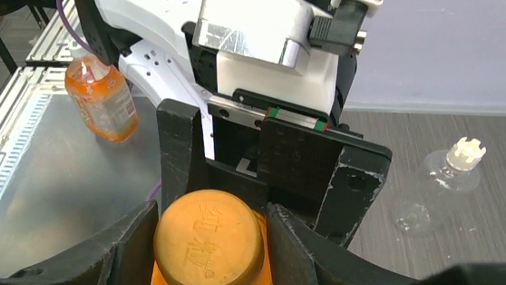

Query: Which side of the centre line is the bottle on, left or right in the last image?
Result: right
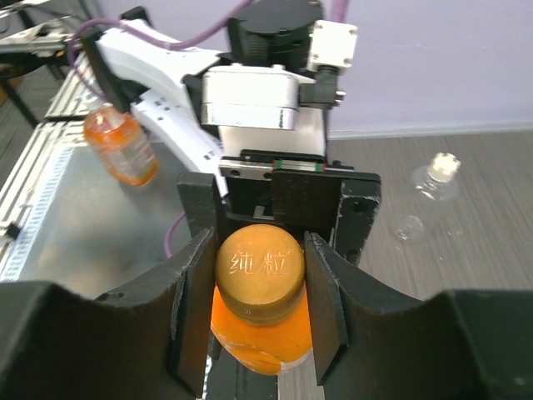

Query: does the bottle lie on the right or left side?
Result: left
